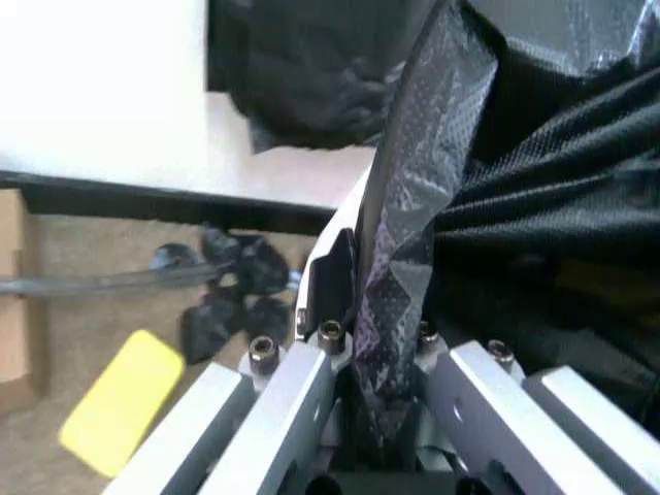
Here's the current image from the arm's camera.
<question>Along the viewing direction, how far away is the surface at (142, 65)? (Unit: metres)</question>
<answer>0.358</answer>
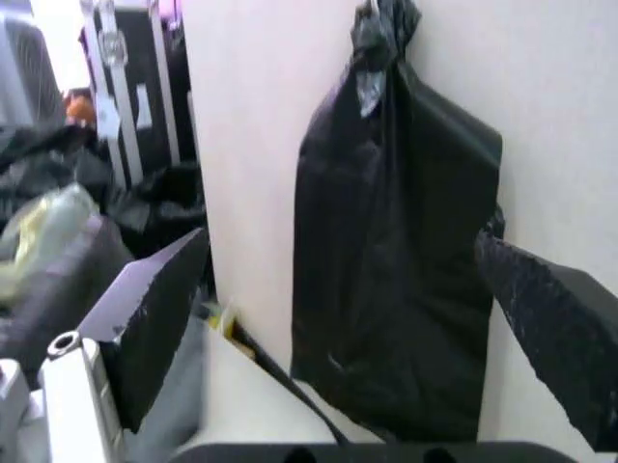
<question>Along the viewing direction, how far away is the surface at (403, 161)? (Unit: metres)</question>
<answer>0.341</answer>
